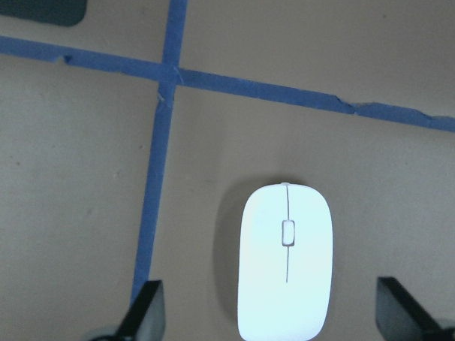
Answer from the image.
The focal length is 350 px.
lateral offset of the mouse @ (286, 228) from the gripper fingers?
I'd say 0.6 inches right.
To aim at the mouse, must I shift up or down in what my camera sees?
Go up.
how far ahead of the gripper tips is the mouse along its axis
2.0 inches or so.
